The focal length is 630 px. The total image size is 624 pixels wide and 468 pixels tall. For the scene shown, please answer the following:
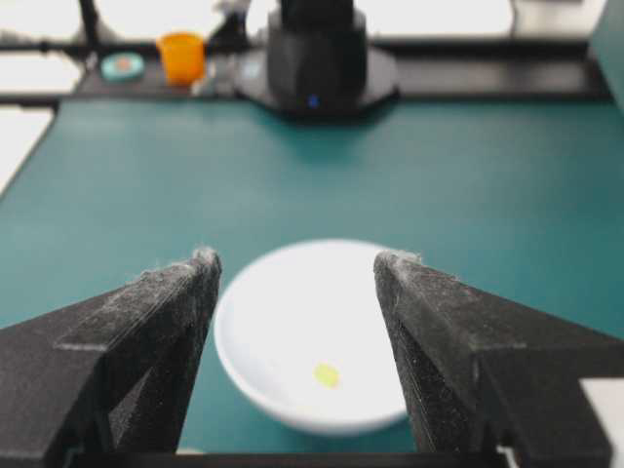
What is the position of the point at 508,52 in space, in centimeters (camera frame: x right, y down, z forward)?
(29.0, -27.6, 91.6)

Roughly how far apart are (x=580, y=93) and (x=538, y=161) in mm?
185

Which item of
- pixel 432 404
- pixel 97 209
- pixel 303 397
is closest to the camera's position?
pixel 432 404

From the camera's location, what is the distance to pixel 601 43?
2.754 feet

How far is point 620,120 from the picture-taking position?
0.751 meters

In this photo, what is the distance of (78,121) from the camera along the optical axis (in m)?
0.745

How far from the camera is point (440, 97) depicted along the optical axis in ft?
2.606

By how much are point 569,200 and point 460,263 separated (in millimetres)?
157

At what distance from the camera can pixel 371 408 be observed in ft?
1.319

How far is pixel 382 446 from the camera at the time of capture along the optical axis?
0.409m

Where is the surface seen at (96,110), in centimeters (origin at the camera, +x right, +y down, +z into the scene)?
(-25.7, -16.0, 76.8)

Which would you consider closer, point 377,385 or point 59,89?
point 377,385

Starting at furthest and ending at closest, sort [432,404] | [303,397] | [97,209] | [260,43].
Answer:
[260,43]
[97,209]
[303,397]
[432,404]

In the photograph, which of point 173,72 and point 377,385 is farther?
point 173,72

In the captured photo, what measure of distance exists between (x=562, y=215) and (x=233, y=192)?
31.6cm

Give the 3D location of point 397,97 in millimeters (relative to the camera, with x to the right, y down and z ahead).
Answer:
(112, -182, 796)

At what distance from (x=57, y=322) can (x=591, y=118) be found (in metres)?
0.775

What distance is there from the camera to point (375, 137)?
28.18 inches

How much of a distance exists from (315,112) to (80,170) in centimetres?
26.5

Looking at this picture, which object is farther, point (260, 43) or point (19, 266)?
point (260, 43)

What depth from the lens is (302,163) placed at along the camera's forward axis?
0.671 metres

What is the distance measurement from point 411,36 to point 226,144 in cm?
38.5

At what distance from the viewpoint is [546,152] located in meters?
0.693
